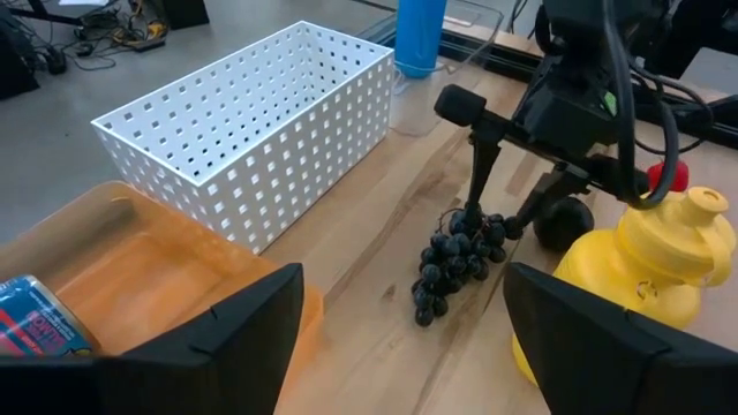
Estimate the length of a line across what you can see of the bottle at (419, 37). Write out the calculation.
True size ≈ 6.8 cm
Endpoints: (397, 35), (439, 40)
Size in the image = √((439 - 397)² + (40 - 35)²) = 42 px
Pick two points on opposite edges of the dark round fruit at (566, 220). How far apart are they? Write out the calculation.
True size ≈ 5.7 cm
Endpoints: (540, 242), (586, 205)
Size in the image = √((586 - 540)² + (242 - 205)²) = 59 px
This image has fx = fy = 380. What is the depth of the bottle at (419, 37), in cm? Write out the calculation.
Distance from the camera = focal length × true size / size in the image = 380 × 6.8 / 42 = 61.5 cm
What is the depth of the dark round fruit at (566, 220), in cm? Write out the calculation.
Distance from the camera = focal length × true size / size in the image = 380 × 5.7 / 59 = 36.7 cm
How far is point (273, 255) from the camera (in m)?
0.380
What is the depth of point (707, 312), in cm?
35.3
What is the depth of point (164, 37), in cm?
264.5
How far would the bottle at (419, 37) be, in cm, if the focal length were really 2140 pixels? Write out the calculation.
Distance from the camera = focal length × true size / size in the image = 2140 × 6.8 / 42 = 346.5 cm
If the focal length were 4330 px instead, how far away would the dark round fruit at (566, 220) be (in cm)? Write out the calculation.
Distance from the camera = focal length × true size / size in the image = 4330 × 5.7 / 59 = 418.3 cm
